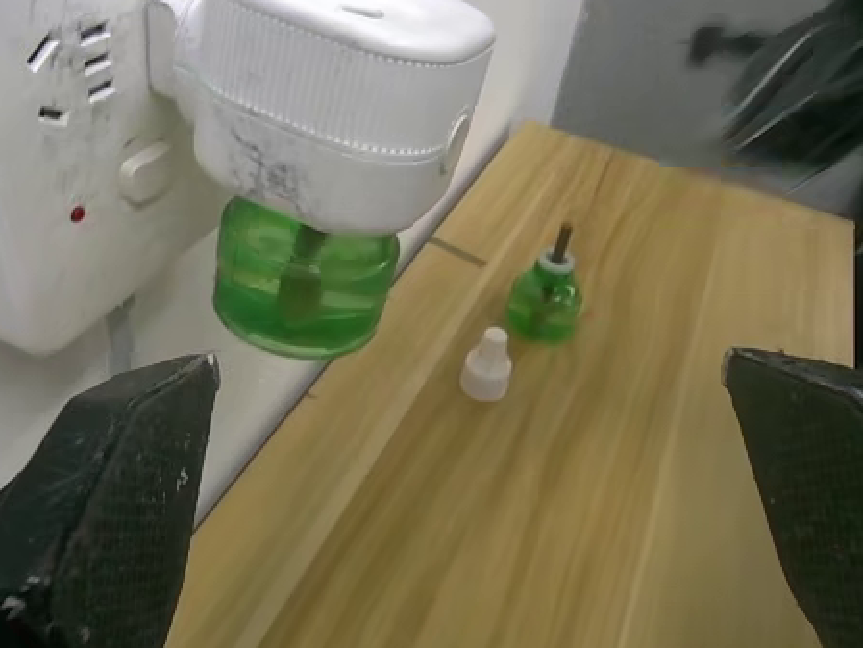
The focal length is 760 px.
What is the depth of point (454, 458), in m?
0.38
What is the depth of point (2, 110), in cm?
13.5
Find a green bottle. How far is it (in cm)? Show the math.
Pixel: (542, 306)
Edge pixels: (516, 284), (577, 284)
Span in pixels = 577 − 516 = 61 px
Physical span ≈ 3.6 cm
Distance = focal length × physical span ÷ span in pixels = 760 × 3.6 ÷ 61 = 44.9 cm
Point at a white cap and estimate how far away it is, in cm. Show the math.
Pixel: (487, 368)
Edge pixels: (480, 401), (497, 330)
Span in pixels = √((497 − 480)² + (401 − 330)²) = 73 px
Physical span ≈ 4.0 cm
Distance = focal length × physical span ÷ span in pixels = 760 × 4.0 ÷ 73 = 41.6 cm
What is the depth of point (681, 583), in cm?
34.3
